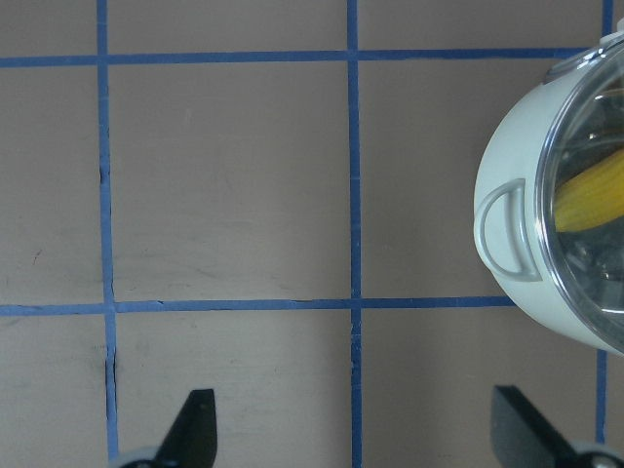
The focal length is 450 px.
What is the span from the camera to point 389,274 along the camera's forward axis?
1.425 ft

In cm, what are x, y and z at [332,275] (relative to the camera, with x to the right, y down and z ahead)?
(1.6, 4.1, 43.5)

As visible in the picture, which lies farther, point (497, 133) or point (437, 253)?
point (437, 253)

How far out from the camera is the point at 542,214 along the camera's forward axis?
0.979 ft

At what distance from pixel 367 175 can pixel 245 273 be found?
15.0 cm

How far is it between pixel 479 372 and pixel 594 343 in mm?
133

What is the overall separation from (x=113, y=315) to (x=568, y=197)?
0.42 m

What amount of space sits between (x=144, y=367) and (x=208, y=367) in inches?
2.43

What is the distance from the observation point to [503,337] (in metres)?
0.44

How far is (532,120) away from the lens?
0.33 metres

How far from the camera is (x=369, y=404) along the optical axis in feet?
1.44

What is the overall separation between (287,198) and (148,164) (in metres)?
0.14

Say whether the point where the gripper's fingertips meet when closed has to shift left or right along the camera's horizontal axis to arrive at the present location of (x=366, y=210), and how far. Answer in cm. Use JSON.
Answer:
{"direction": "right", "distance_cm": 3.6}

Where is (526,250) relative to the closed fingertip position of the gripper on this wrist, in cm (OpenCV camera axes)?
(13.3, -4.7, 15.2)

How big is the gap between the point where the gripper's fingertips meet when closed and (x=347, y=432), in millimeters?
311

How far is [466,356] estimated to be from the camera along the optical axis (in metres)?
0.44

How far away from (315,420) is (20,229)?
1.115ft

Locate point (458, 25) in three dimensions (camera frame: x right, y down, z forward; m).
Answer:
(0.135, -0.197, 0.427)

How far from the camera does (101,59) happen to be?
1.406 ft

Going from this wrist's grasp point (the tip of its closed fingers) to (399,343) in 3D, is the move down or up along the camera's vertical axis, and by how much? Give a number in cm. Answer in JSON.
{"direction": "down", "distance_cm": 4.8}

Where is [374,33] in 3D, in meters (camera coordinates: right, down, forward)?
(0.056, -0.189, 0.427)

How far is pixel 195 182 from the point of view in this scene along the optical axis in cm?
43.2

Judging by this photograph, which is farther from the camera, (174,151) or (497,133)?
(174,151)

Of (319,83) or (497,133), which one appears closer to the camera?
(497,133)

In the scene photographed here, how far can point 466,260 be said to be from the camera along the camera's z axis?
43.4cm
